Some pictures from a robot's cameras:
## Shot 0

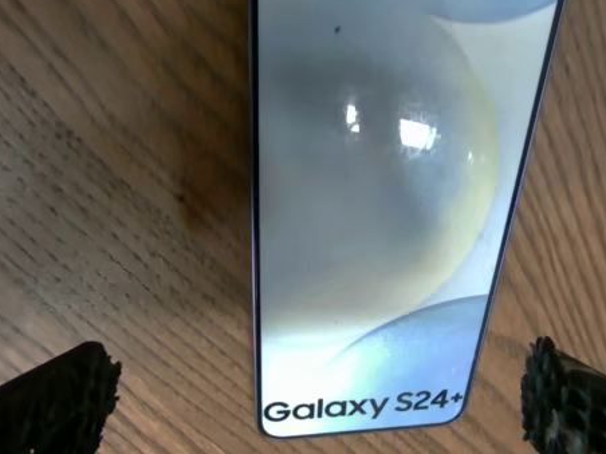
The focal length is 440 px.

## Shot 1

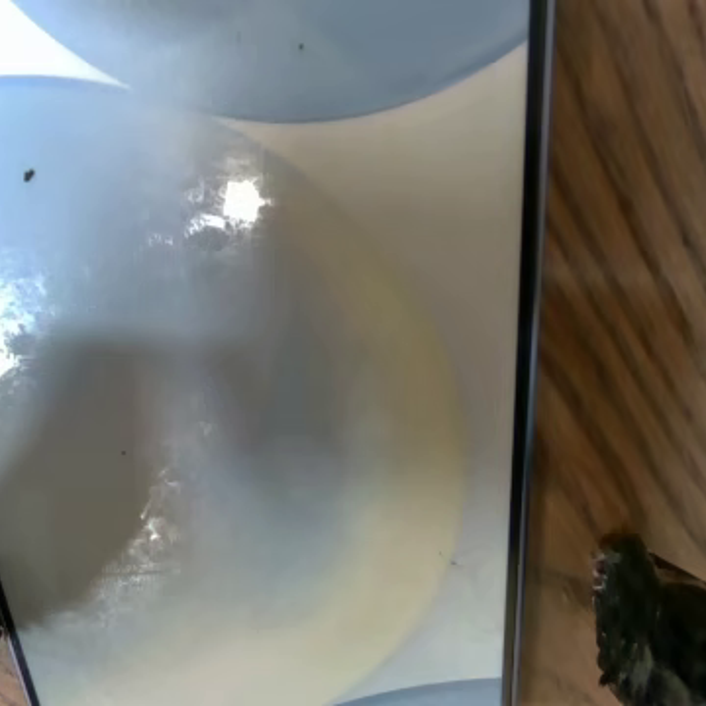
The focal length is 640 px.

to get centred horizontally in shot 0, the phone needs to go left.
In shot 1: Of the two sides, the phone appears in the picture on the left.
